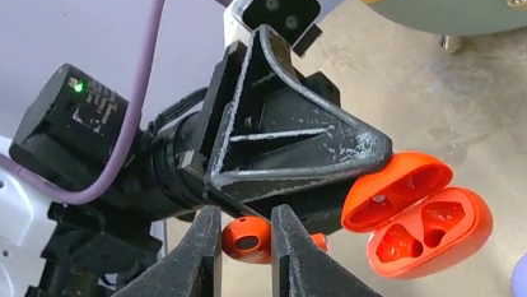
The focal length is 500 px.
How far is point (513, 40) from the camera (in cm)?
40.2
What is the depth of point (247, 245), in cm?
15.3
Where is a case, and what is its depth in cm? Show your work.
Pixel: (423, 222)
Edges: (383, 170), (450, 266)
Size in pixels = sqrt((450 - 383)^2 + (266 - 170)^2) = 117 px
True size ≈ 4.5 cm
Depth = focal length * true size / size in pixels = 500 * 4.5 / 117 = 19.2 cm
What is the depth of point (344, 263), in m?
0.412
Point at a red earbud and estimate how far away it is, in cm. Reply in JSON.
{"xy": [250, 240], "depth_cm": 15.3}
